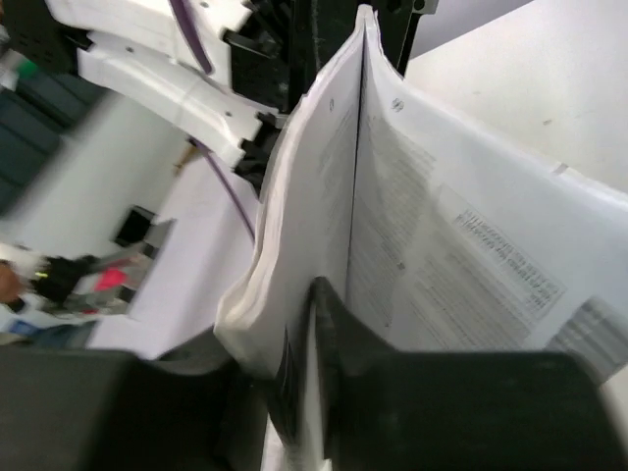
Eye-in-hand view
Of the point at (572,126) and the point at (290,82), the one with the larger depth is the point at (572,126).
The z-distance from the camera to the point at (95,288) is 89.6 centimetres.
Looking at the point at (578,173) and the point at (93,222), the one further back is the point at (93,222).
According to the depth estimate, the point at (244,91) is 35.4 centimetres from the camera.
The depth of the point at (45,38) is 37.4 centimetres.
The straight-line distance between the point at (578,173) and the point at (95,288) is 94.9 centimetres.
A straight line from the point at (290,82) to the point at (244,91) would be 11.7 centimetres long.
